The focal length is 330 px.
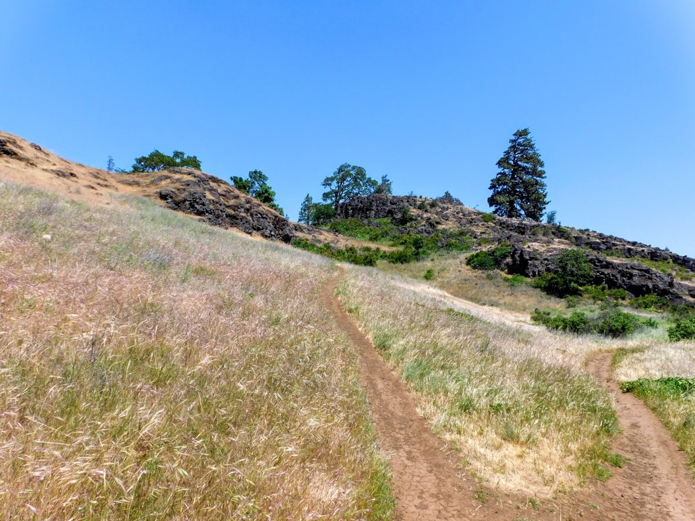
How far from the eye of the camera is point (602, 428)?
6035 millimetres

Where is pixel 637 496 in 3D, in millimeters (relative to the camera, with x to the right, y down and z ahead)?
(3943, 3207, 4445)

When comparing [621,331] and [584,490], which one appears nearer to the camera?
[584,490]

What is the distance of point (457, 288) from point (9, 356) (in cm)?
3713

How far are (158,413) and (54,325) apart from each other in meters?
1.80

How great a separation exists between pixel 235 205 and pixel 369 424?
31.7m

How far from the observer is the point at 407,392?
6.13 m

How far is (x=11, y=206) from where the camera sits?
7.77 m

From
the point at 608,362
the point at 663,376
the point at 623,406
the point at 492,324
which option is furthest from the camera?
the point at 492,324

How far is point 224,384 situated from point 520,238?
52083 millimetres

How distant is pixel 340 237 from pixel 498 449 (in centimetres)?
5327

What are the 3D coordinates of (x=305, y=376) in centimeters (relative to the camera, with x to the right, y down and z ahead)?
(-56, 155, 438)

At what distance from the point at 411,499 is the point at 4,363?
3.94m

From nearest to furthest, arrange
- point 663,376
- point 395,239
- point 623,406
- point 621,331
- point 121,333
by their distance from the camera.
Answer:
point 121,333, point 623,406, point 663,376, point 621,331, point 395,239

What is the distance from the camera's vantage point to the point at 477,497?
380 centimetres

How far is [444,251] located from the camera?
167 feet

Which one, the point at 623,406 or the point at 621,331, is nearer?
the point at 623,406

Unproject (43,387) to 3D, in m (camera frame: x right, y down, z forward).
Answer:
(-2.29, 0.96, 2.47)

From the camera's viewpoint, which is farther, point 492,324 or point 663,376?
point 492,324

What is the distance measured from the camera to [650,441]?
20.1 feet

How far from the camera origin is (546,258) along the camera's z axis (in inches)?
1542

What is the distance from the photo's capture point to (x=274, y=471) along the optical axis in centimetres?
271

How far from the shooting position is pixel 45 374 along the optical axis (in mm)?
2611
